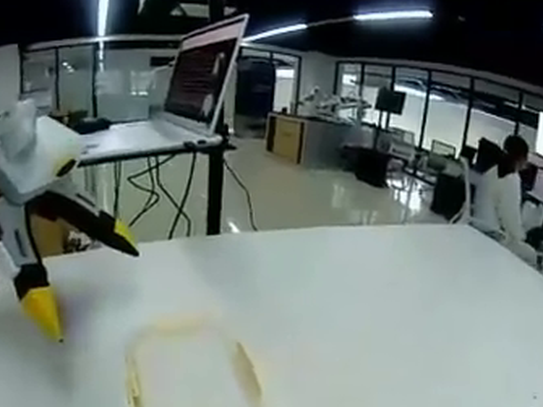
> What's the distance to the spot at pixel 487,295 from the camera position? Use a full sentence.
The estimated depth of the spot at pixel 487,295 from the camera is 1.7 feet.
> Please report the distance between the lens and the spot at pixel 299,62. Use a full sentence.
From the lens, the spot at pixel 299,62 is about 20.6 feet away.
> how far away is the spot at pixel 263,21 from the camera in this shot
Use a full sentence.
From the viewpoint of this photo, the spot at pixel 263,21 is 18.1 feet away.
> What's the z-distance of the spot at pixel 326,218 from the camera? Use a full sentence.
The depth of the spot at pixel 326,218 is 9.9 feet.
